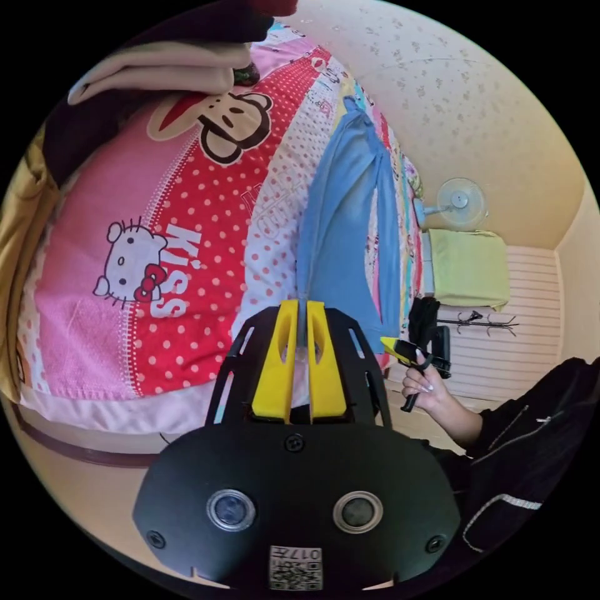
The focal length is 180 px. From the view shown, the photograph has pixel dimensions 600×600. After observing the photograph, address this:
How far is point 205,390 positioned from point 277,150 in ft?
1.13

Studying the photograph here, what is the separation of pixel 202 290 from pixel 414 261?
104.3 cm

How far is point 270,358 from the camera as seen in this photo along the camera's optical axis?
0.08 meters

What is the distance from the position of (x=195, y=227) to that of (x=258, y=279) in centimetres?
9.5

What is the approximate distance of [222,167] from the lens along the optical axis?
161 mm

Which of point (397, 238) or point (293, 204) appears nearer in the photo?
point (293, 204)

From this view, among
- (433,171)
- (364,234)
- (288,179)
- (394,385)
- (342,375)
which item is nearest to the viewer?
(342,375)

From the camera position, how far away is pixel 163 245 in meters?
0.13

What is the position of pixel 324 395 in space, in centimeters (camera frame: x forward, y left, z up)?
(6.8, -0.9, -3.7)

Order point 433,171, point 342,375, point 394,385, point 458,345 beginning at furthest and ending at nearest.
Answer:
point 394,385 > point 458,345 > point 433,171 > point 342,375

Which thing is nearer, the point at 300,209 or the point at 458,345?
the point at 300,209

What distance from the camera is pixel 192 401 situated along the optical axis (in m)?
0.16

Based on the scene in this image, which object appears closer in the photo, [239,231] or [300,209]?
[239,231]

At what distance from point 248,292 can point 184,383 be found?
12.4 centimetres

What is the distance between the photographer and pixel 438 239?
162.2 centimetres

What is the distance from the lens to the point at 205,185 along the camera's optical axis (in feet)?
0.50

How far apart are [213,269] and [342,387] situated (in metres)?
0.17

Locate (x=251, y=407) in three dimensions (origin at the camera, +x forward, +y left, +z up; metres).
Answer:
(0.063, 0.020, -0.041)

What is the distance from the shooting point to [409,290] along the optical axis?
0.78 meters

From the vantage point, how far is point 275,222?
0.22 metres

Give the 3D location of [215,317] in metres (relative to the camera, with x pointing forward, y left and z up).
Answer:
(0.177, 0.093, -0.012)

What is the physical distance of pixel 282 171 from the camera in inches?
8.65

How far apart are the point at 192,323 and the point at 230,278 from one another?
6.3 centimetres
